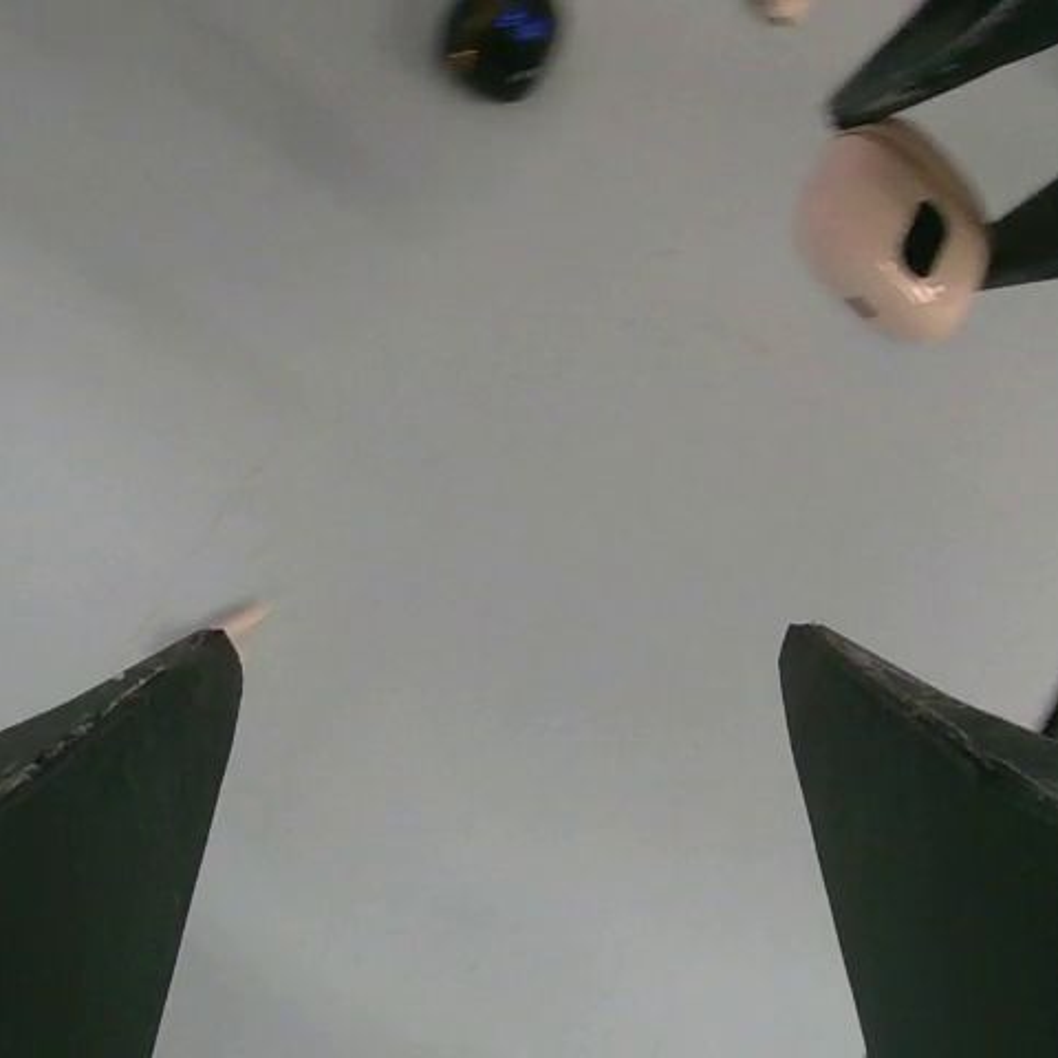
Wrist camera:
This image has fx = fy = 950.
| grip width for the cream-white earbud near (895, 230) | 5.0 centimeters |
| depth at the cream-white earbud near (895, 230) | 21.8 centimeters |
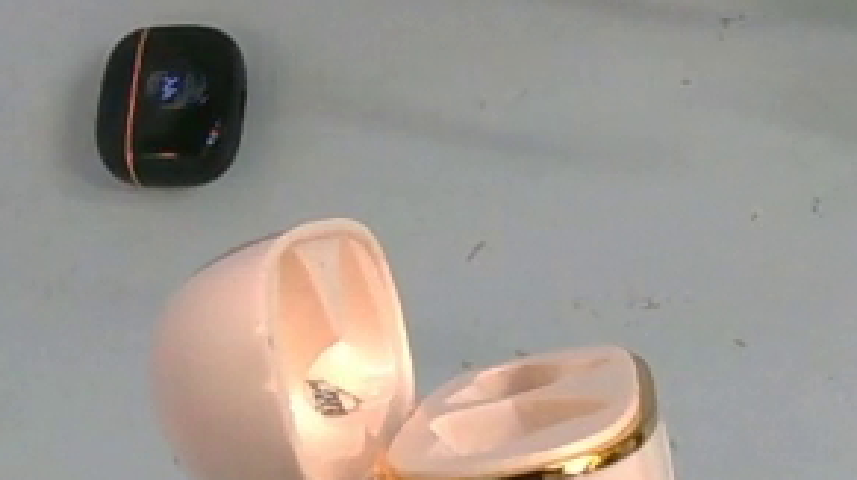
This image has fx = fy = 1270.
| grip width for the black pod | 4.4 centimeters |
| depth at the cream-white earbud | 9.0 centimeters |
